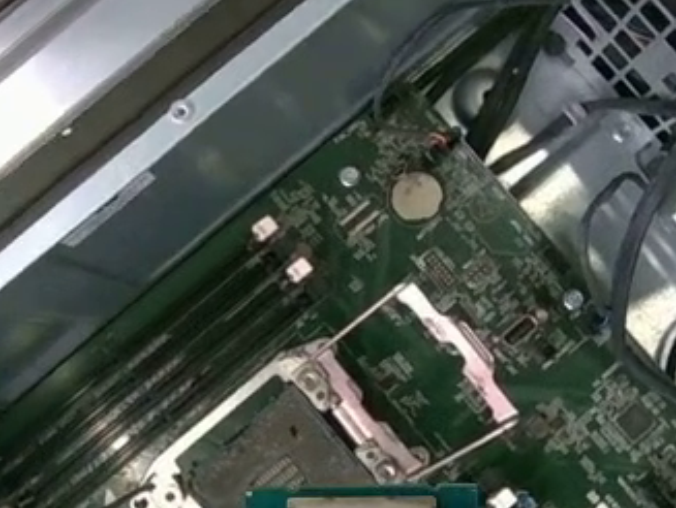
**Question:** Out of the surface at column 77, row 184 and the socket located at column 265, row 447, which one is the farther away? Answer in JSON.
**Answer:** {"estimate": "socket located at column 265, row 447"}

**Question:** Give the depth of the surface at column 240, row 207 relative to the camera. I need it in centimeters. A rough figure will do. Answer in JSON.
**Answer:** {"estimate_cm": 33}

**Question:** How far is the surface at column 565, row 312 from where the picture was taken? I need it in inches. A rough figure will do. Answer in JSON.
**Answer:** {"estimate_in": 13}

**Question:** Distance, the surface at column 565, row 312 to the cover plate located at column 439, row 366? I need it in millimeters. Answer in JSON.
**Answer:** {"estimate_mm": 54}

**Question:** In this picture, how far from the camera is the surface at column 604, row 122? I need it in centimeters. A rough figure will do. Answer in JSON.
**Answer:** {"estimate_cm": 35}

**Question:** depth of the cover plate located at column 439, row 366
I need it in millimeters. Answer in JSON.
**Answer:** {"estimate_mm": 322}

